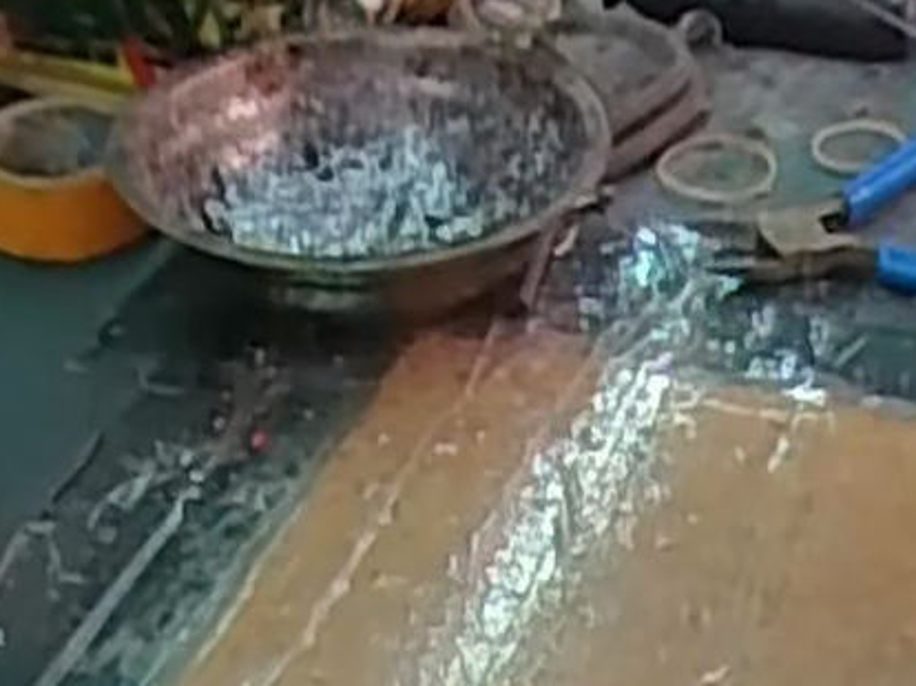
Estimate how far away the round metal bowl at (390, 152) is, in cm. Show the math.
Edges: (106, 152), (608, 152)
True size ≈ 13.6 cm
Size in pixels = 608 - 106 = 502 px
Focal length ≈ 1750 px
Distance from the camera = focal length * true size / size in pixels = 1750 * 13.6 / 502 = 47.4 cm
